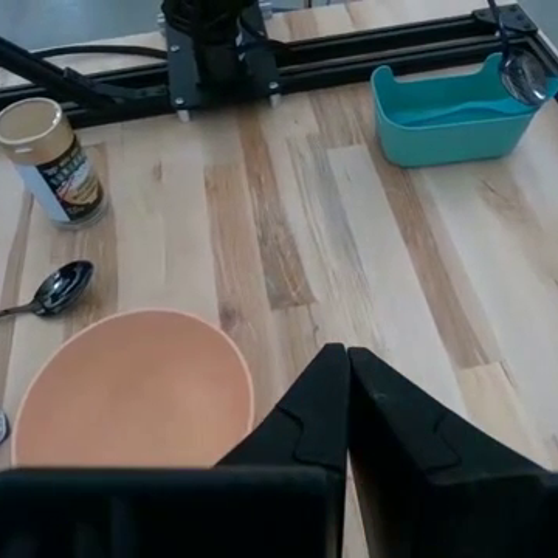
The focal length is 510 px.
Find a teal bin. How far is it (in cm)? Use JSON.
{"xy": [471, 129], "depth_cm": 47.3}
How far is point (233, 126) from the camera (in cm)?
56.7
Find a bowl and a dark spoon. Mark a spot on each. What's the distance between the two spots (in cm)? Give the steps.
Bowl: pixel (137, 402), depth ≈ 37.2 cm
Dark spoon: pixel (61, 289), depth ≈ 43.0 cm
Gap across the image ≈ 11.8 cm
Depth gap = 43.0 − 37.2 = 5.8 cm
Straight-line distance = √(gap across the image² + depth gap²) = √(11.8² + 5.8²) = 13.1 cm
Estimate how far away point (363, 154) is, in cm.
53.1
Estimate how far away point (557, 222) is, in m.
0.468
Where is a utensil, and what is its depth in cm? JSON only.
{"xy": [523, 70], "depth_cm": 49.1}
